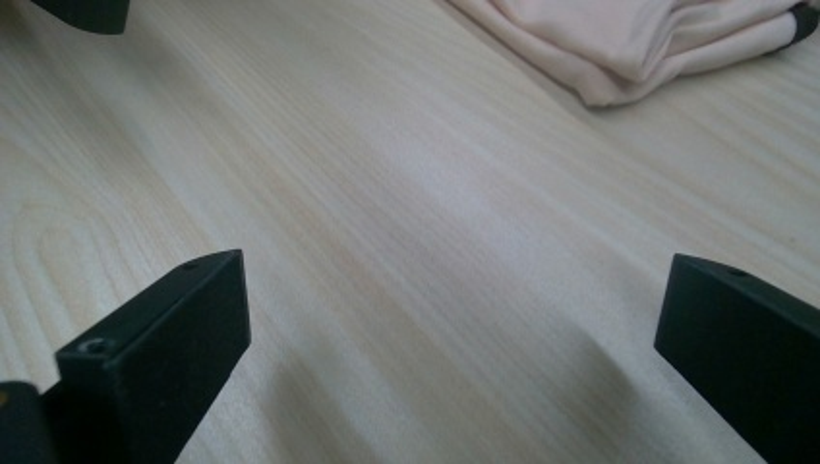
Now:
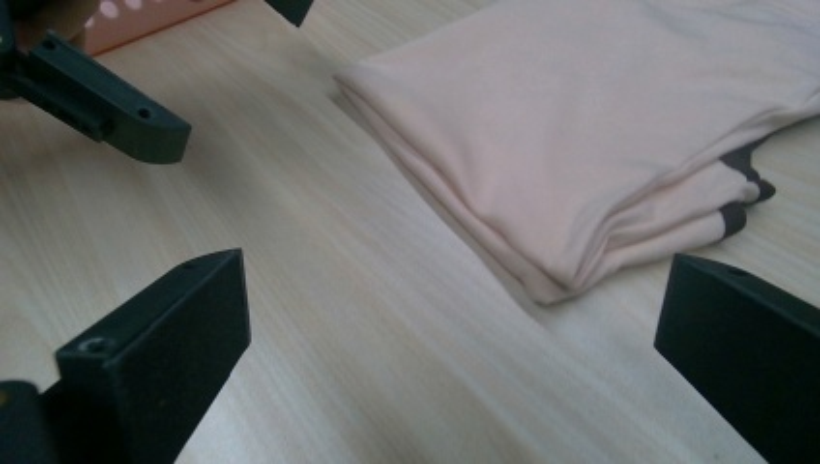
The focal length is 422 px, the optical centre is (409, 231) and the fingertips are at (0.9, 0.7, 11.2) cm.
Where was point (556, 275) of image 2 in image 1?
[619, 68]
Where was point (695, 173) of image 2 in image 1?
out of view
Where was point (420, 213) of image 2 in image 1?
[453, 33]
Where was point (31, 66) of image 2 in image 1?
out of view
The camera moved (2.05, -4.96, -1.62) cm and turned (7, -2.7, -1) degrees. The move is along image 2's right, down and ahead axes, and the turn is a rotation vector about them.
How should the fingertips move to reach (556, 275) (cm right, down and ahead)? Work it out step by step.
In image 1: (619, 68)
Lens distortion: small
Without the rotation = (619, 68) rotated by (-7, 2.7, 1) degrees = (638, 125)
Shift in y = 125 - 275 = -150 px
Pixels from centre = 125 - 231 = -106 px
Depth = (focal length * move down - pixels from centre * move ahead) / shift = (422 * (-4.96) - (-106) * (-1.62)) / (-150) = (-2093.12 - 171.72) / (-150) = -2264.84 / (-150) = 15.1 cm
Right of the camera = (x - centre x) * depth / focal length = (556 - 409) * 15.1 / 422 = 5.3 cm
Down from the camera = (y - centre y) * depth / focal length = (275 - 231) * 15.1 / 422 = 1.6 cm
From the fingertips = (right, down, depth) - fingertips = (5.3, 1.6, 15.1) - (0.9, 0.7, 11.2) = (4.4, 0.9, 3.9) cm
Between the fingers? no
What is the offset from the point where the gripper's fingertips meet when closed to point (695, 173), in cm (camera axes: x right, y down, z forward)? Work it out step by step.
In image 1: out of view, so can't triangulate
Estimated depth ≈ 19.2 cm
Right of the camera = (x - centre x) * depth / focal length = (695 - 409) * 19.2 / 422 = 13.0 cm
Down from the camera = (y - centre y) * depth / focal length = (173 - 231) * 19.2 / 422 = -2.6 cm
From the fingertips = (right, down, depth) - fingertips = (13.0, -2.6, 19.2) - (0.9, 0.7, 11.2) = (12.1, -3.3, 8.0) cm
Between the fingers? no
